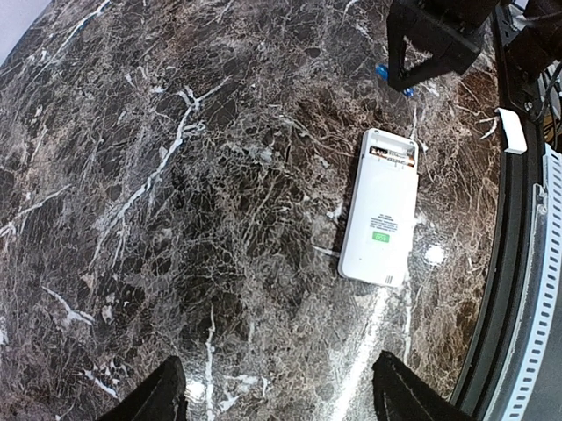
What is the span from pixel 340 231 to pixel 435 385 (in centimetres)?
17.6

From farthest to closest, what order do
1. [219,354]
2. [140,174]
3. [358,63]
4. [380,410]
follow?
[358,63] > [140,174] > [219,354] > [380,410]

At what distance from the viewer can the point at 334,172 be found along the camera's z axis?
263mm

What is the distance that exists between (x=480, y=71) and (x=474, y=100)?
60 millimetres

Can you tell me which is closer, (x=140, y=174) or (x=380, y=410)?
(x=380, y=410)

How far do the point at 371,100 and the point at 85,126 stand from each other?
301 millimetres

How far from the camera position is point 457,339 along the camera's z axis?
229 millimetres

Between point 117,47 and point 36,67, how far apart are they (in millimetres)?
137

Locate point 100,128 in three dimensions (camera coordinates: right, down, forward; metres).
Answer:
(-0.179, -0.086, 0.269)

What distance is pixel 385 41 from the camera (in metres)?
0.302

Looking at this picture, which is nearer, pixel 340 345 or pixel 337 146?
pixel 340 345

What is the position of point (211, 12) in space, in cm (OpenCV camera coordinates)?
(-7.6, -24.2, 30.6)

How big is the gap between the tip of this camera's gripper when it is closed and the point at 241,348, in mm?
150

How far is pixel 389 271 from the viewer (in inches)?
8.91

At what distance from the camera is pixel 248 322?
23.3 centimetres

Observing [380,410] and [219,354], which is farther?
[219,354]

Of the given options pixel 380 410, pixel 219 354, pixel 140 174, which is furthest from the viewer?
pixel 140 174

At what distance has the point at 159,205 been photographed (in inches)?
9.94

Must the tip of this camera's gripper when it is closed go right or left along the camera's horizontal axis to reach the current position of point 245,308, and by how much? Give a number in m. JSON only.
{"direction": "left", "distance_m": 0.025}

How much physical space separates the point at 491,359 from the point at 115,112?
0.463 meters

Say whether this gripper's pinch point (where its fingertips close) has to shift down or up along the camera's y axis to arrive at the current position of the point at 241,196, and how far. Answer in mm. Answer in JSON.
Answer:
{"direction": "up", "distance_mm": 67}

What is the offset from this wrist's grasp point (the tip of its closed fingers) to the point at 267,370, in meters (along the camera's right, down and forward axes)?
(-0.008, 0.076, 0.132)

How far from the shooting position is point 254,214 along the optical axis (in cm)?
25.3

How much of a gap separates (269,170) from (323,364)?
17.2 centimetres

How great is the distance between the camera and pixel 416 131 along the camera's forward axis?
0.275m

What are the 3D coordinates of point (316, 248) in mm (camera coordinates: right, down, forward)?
(36, 31, 247)

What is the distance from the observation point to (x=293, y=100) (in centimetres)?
27.8
